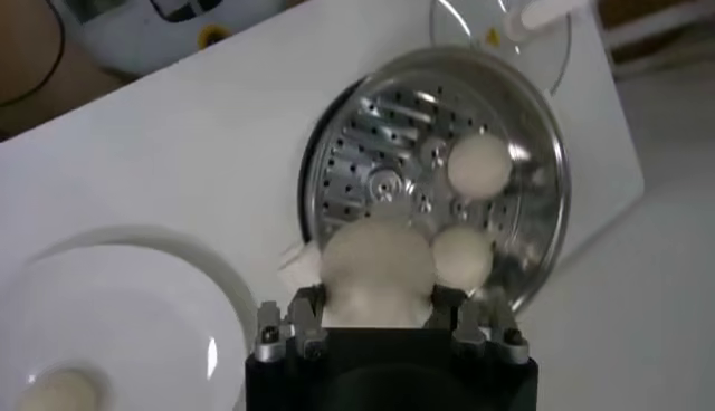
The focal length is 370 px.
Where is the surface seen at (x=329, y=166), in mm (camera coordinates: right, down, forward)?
(-34, -42, 387)

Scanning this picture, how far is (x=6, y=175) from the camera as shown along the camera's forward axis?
16.32 inches

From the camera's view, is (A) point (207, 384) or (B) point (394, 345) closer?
(B) point (394, 345)

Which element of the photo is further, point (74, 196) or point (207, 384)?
point (207, 384)

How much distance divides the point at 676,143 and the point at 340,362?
1.103 metres

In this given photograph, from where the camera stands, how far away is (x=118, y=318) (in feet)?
1.504

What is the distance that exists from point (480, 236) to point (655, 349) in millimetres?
303

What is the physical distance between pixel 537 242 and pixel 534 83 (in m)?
0.360

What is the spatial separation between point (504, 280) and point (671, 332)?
0.880ft

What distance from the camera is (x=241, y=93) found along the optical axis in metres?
0.493

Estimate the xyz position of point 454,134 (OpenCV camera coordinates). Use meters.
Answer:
(0.110, -0.086, 0.435)

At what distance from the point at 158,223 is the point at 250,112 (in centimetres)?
19.0

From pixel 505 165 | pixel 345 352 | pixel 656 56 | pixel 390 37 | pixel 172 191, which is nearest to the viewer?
pixel 345 352

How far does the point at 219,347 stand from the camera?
0.496 meters

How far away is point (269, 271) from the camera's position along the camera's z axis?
524 millimetres

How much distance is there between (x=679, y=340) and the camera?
476 millimetres

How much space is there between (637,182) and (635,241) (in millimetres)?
164

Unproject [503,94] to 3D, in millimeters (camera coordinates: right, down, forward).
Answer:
(161, -128, 415)

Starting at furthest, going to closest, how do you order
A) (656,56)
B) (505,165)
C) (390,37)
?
(656,56)
(390,37)
(505,165)

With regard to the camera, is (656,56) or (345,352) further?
(656,56)

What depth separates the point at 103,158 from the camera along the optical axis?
17.52 inches

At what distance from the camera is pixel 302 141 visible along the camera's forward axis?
1.721 feet

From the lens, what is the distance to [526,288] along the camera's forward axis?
1.315ft
